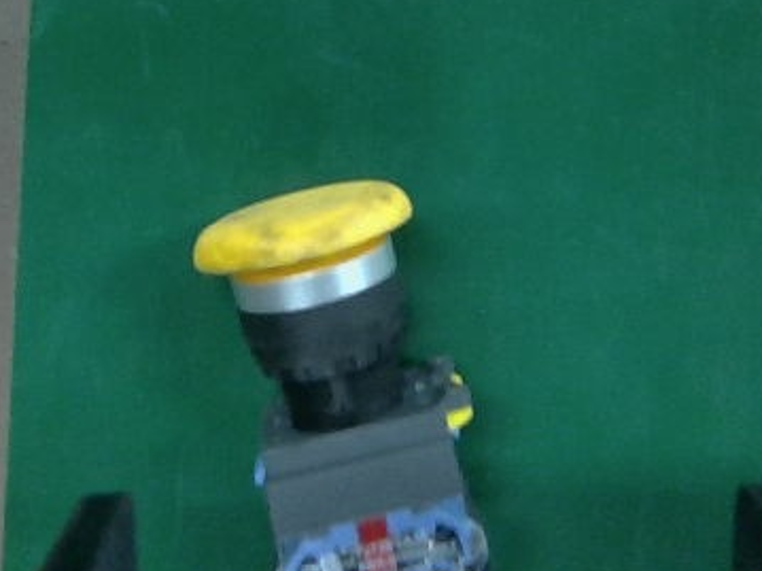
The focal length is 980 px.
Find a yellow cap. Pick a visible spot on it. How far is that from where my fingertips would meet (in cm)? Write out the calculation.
Where the fingertips would meet: at (431, 519), depth ≈ 16.0 cm
Yellow cap: at (306, 230), depth ≈ 16.1 cm
Ahead = object depth − fingertip depth = 16.1 − 16.0 = 0.1 cm
Right of the fingertips ≈ -2.0 cm
Down from the fingertips ≈ -4.7 cm
Straight-line distance = √(ahead² + right² + down²) = √(0.1² + (-2.0)² + (-4.7)²) = 5.1 cm
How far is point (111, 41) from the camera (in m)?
0.180
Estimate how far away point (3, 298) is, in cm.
25.3
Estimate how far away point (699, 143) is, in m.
0.186
